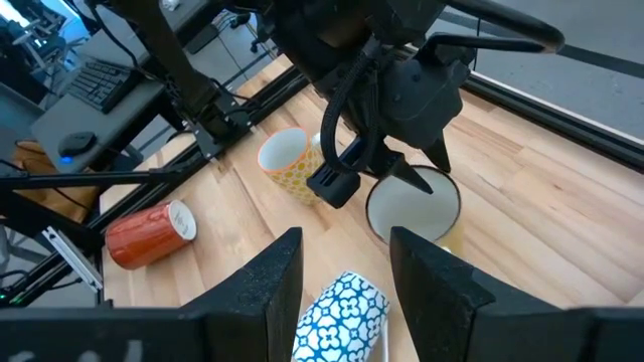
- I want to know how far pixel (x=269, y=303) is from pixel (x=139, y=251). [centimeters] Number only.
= 58.3
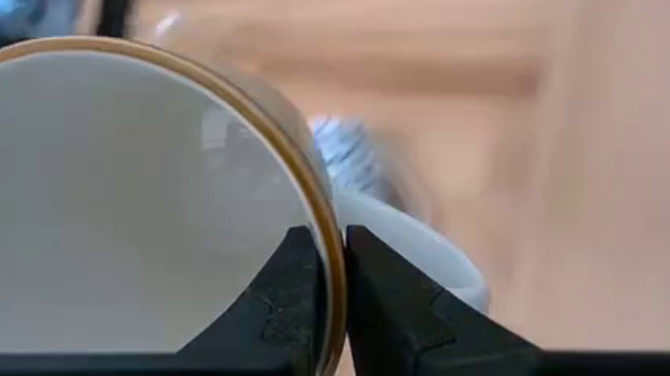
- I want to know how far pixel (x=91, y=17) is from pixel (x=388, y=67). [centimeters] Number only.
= 61.0
